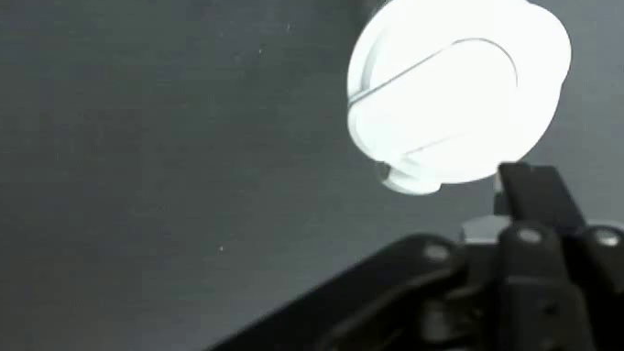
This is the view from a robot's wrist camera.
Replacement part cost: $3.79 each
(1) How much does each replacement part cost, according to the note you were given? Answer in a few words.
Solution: $3.79 each
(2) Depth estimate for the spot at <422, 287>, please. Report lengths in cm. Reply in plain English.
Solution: The distance between the camera and the spot at <422, 287> comes out to 11 cm.
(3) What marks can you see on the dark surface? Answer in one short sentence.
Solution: It has a few tiny pale specks on it.
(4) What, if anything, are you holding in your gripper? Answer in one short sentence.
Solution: I don't appear to be holding anything.
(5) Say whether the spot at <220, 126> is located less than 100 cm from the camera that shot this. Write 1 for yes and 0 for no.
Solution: 1
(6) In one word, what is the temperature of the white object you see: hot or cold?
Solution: Unknown
